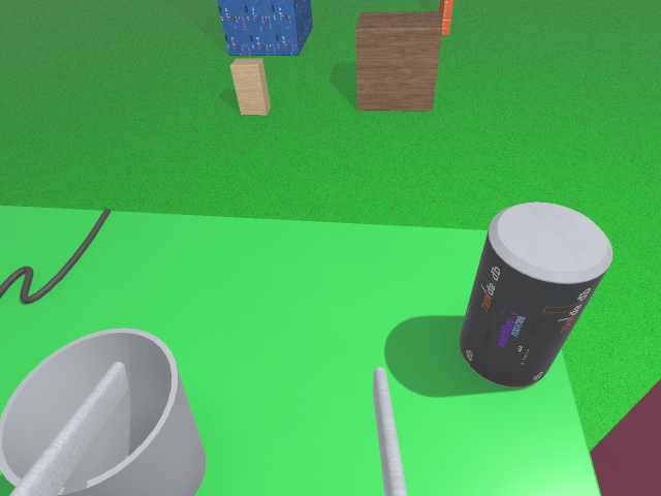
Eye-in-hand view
(1) Does the can located at (531, 290) lie beyond 0.4 feet of the camera?
Solution: Yep.
(2) Tell me how far it is between the spot at (388, 85) and the cup located at (130, 424). Roughly is fine.
Solution: 7 feet.
(3) How far away does the cup located at (130, 424) sit from the point where this was shot? Roughly is fine.
Solution: 1 foot.
